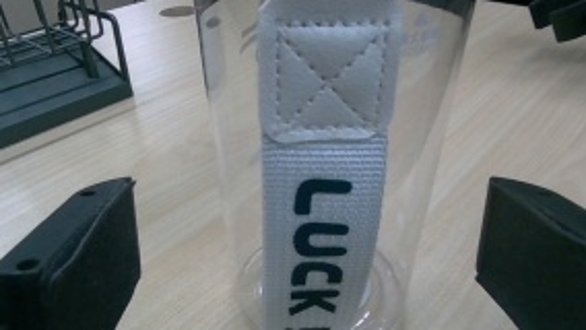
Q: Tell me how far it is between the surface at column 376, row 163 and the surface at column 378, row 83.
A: roughly 17 millimeters
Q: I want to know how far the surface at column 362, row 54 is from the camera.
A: roughly 85 millimeters
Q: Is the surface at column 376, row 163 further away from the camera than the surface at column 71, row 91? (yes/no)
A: no
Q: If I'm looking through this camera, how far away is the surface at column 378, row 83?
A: roughly 88 millimeters
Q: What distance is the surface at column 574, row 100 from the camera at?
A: roughly 339 millimeters
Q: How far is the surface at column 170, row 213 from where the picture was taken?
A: roughly 232 millimeters
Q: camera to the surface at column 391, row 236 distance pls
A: roughly 140 millimeters
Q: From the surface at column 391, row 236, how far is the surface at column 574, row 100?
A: roughly 276 millimeters
